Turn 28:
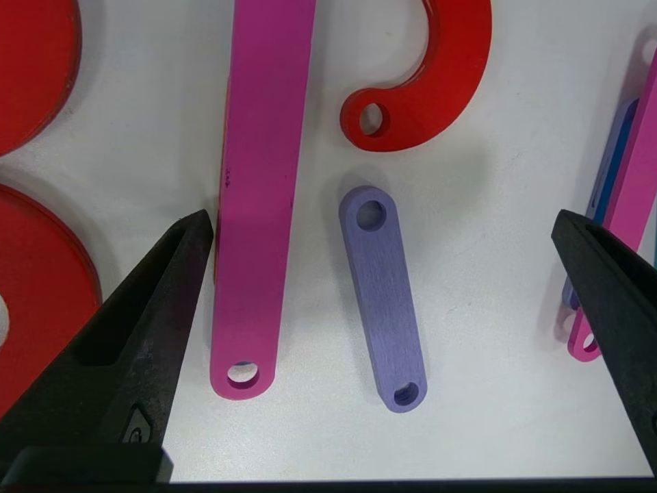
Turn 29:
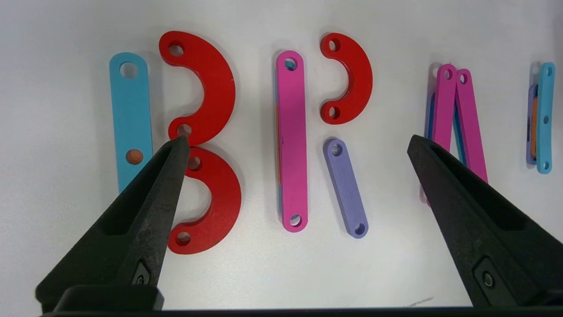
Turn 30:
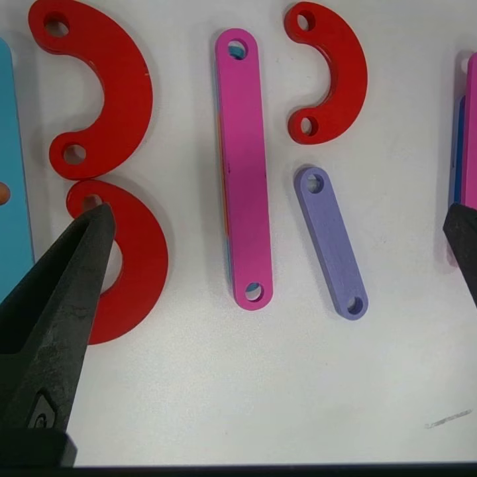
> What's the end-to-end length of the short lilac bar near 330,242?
Approximately 88 mm
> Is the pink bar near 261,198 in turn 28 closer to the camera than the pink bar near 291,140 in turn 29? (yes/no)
Yes
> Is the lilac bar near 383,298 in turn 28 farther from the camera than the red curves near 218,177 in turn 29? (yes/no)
No
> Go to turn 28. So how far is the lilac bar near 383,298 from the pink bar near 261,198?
Approximately 54 mm
